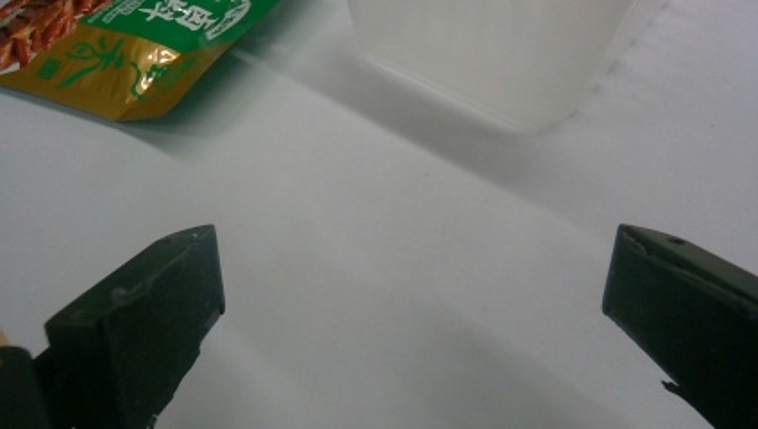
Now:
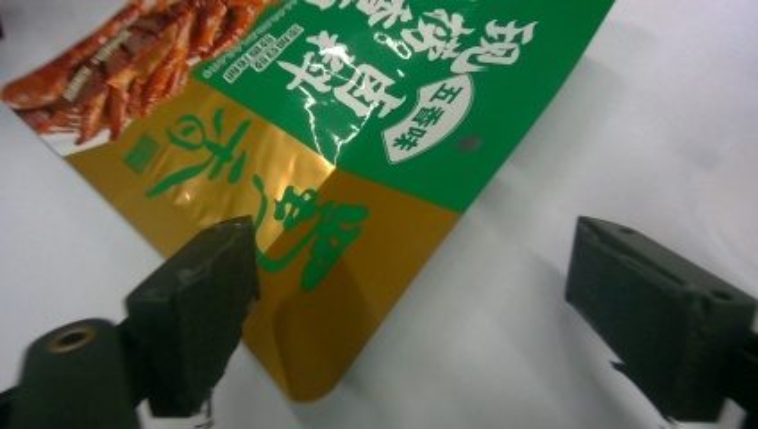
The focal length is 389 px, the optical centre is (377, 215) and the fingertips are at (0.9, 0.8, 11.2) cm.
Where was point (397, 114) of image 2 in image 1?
[213, 25]
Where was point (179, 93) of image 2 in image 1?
[71, 33]
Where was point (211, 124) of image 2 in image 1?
[98, 44]
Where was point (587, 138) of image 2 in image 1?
[318, 28]
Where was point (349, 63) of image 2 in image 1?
[184, 6]
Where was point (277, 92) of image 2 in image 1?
[140, 23]
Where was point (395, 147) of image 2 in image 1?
[211, 35]
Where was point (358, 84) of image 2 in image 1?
[190, 15]
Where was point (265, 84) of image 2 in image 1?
[131, 20]
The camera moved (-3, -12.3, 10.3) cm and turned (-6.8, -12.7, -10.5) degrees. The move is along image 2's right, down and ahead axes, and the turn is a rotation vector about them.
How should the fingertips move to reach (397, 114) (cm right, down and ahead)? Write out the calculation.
Match in image 1: (213, 25)
Lens distortion: small
With the camera's turn undone = (213, 25) rotated by (6.8, 12.7, 10.5) degrees = (340, -43)
Disparity in y = -43 − 114 = -157 px
Pixels from centre = -43 − 215 = -258 px
Depth = (focal length × move down − pixels from centre × move ahead) / disparity = (389 × (-12.3) − (-258) × 10.3) / (-157) = (-4784.7 − (-2657.4)) / (-157) = -2127.3 / (-157) = 13.5 cm
Right of the camera = (x − centre x) × depth / focal length = (397 − 377) × 13.5 / 389 = 0.7 cm
Down from the camera = (y − centre y) × depth / focal length = (114 − 215) × 13.5 / 389 = -3.5 cm
From the fingertips = (right, down, depth) − fingertips = (0.7, -3.5, 13.5) − (0.9, 0.8, 11.2) = (-0.2, -4.3, 2.3) cm
Would the fingertips close on that exact spot? no
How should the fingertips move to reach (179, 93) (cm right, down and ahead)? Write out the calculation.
Match in image 1: (71, 33)
Lens distortion: small
With the camera's turn undone = (71, 33) rotated by (6.8, 12.7, 10.5) degrees = (214, -42)
Disparity in y = -42 − 93 = -135 px
Pixels from centre = -42 − 215 = -257 px
Depth = (focal length × move down − pixels from centre × move ahead) / disparity = (389 × (-12.3) − (-257) × 10.3) / (-135) = (-4784.7 − (-2647.1)) / (-135) = -2137.6 / (-135) = 15.8 cm
Right of the camera = (x − centre x) × depth / focal length = (179 − 377) × 15.8 / 389 = -8.0 cm
Down from the camera = (y − centre y) × depth / focal length = (93 − 215) × 15.8 / 389 = -5.0 cm
From the fingertips = (right, down, depth) − fingertips = (-8.0, -5.0, 15.8) − (0.9, 0.8, 11.2) = (-8.9, -5.8, 4.6) cm
Would the fingertips close on that exact spot? no
